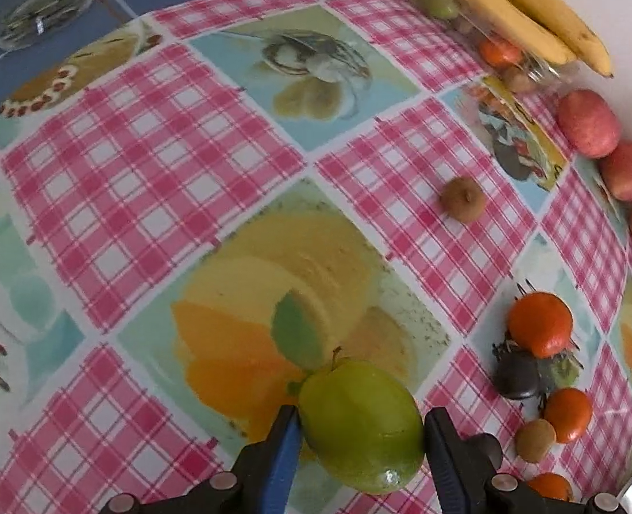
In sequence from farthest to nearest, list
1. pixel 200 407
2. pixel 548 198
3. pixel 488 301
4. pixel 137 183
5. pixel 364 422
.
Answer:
pixel 548 198, pixel 488 301, pixel 137 183, pixel 200 407, pixel 364 422

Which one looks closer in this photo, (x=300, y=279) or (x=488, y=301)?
(x=300, y=279)

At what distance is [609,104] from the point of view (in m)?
0.291

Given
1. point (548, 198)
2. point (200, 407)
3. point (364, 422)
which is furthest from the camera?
point (548, 198)

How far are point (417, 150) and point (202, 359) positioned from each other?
6.57 inches

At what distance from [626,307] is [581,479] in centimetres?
17.8

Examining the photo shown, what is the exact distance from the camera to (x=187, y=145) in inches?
6.27

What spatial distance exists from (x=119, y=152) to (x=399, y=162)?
0.150 m

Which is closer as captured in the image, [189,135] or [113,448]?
[113,448]

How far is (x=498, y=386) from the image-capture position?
16.1 cm

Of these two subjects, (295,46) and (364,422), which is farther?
(295,46)

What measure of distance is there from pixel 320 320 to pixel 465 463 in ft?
0.291

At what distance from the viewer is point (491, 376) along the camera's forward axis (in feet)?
0.561

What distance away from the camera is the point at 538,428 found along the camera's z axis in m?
0.152

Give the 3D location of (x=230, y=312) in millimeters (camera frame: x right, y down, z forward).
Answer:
(-36, 22, 141)

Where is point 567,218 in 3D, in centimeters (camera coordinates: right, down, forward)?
(20.8, -4.2, 24.2)

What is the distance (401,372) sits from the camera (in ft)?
0.510

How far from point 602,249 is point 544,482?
0.740 ft

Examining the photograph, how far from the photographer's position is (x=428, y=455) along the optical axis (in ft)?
0.327

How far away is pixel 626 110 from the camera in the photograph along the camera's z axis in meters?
0.276

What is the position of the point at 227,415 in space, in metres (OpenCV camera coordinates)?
(-0.036, 0.061, 0.126)

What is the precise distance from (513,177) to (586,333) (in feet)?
0.444

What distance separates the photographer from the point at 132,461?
0.107 meters
